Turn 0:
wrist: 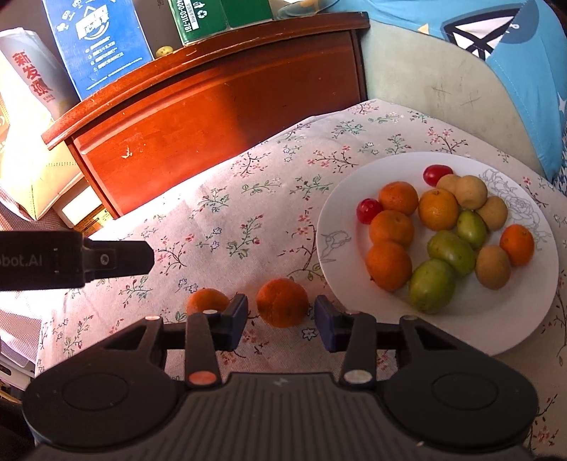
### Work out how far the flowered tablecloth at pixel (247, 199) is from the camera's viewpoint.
28.0 cm

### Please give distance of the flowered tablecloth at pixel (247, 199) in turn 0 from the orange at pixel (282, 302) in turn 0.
15.2 cm

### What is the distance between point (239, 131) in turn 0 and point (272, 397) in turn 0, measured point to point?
35.3 cm

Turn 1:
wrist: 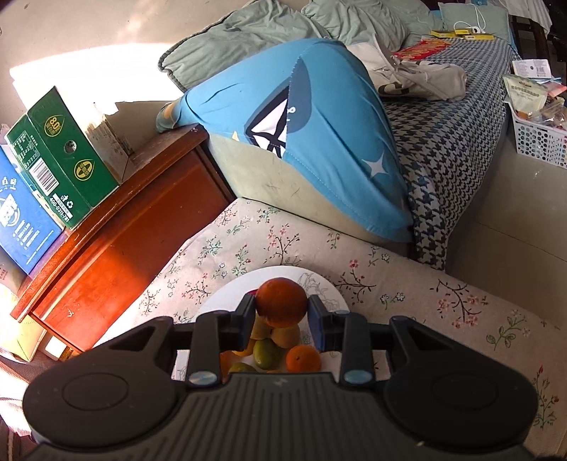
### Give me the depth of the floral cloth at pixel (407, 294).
22.0 cm

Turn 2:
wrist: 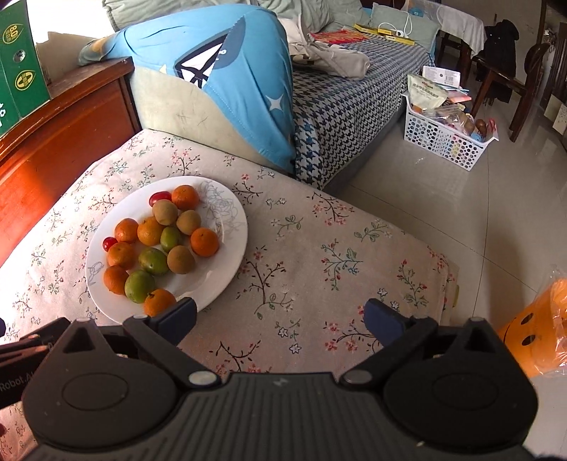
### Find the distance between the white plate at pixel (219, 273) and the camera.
24.9 cm

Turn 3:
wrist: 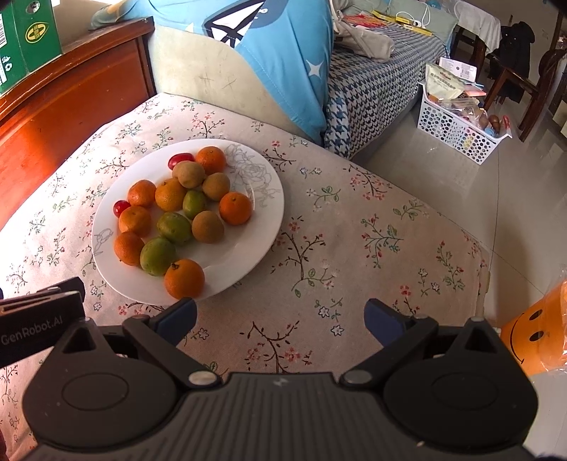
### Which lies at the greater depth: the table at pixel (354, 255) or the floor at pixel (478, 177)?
the floor

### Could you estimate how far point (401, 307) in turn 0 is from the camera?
14.4 cm

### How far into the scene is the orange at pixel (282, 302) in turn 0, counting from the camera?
15.6 cm

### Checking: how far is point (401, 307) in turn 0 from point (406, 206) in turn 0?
7.6 cm

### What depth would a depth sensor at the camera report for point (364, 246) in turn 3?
23.9 cm

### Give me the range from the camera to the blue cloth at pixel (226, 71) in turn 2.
26.4 cm

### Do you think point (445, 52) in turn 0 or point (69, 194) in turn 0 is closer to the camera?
point (445, 52) in turn 0

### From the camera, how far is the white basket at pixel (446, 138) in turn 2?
86.6 cm

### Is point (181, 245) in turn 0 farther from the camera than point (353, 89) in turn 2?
no

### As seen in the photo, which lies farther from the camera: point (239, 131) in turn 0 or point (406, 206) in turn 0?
point (239, 131) in turn 0

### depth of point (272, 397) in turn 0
5.0 cm

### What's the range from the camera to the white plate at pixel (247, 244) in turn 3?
22.5 cm

